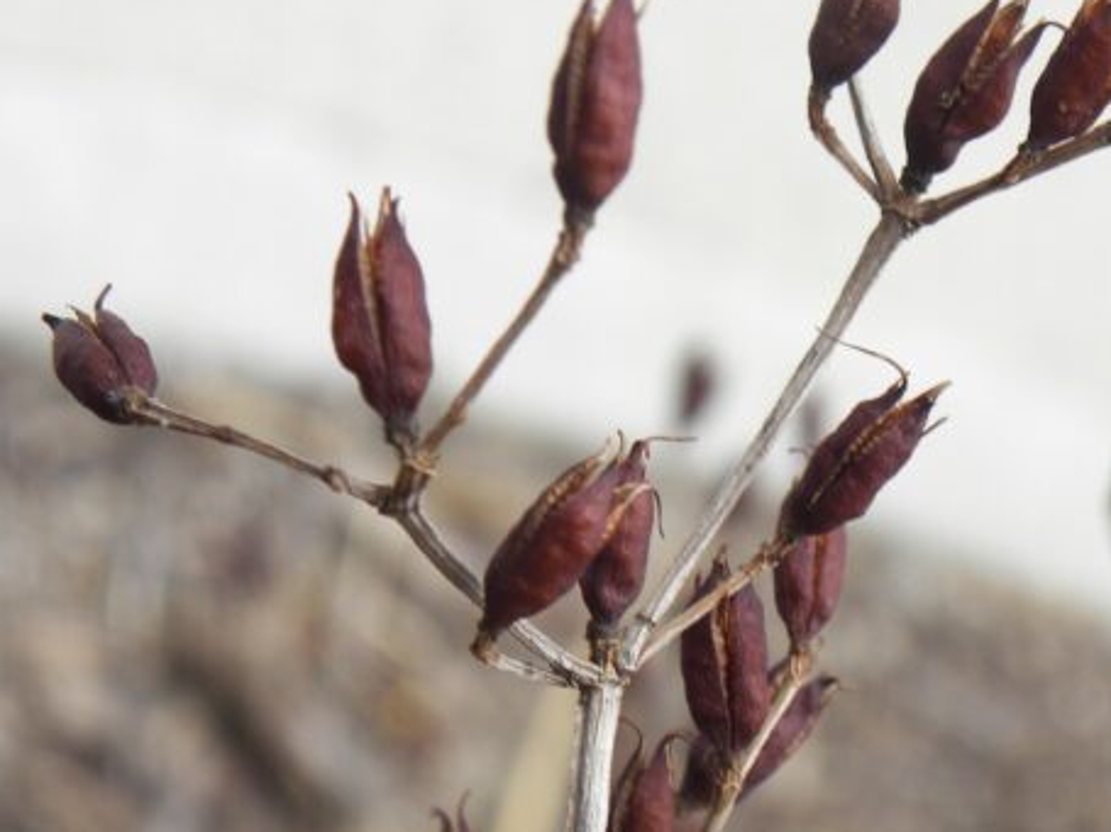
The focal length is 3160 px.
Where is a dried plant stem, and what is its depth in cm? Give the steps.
Position in the image: (770, 428)
Opposite edges: (623, 662), (897, 218)
Size in the image = sqrt((897 - 623)^2 + (662 - 218)^2) = 522 px
Actual size: about 1.6 cm
Distance from the camera = focal length * actual size / size in the image = 3160 * 1.6 / 522 = 9.7 cm
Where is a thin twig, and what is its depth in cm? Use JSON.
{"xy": [1075, 147], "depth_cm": 10.1}
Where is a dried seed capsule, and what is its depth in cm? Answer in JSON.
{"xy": [384, 318], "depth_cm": 10.0}
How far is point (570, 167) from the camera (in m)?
0.10
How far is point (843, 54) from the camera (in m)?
0.10
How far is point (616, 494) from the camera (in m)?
0.10
